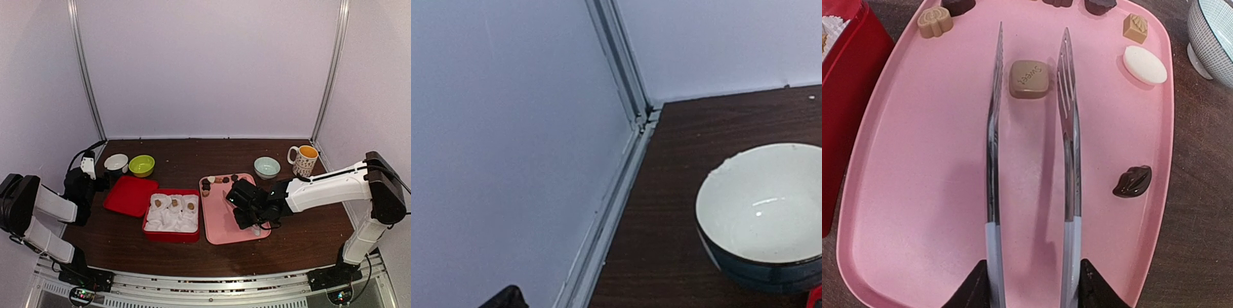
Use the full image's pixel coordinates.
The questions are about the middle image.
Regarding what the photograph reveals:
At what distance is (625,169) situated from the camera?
1.386ft

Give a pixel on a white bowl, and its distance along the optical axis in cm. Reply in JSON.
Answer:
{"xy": [782, 208], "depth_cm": 23.4}

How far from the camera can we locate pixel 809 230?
0.215m

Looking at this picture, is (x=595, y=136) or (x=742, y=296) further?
(x=595, y=136)

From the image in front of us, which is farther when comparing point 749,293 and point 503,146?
point 503,146

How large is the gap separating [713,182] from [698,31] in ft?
0.949

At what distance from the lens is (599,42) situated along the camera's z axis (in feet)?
1.483

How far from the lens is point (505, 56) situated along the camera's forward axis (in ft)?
0.945

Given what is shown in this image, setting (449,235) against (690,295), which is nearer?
(449,235)

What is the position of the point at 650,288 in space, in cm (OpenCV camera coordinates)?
(2.4, 10.6, 25.7)

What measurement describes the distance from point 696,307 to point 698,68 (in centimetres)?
35.4

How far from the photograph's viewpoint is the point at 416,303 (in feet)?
0.591

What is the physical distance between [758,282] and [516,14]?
29.9 centimetres

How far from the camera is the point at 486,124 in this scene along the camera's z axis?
263 mm

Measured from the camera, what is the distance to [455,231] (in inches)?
8.71

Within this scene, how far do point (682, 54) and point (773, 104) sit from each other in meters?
0.153

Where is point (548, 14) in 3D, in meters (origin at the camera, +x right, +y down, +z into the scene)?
(-0.078, -0.150, 0.350)

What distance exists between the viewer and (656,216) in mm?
320
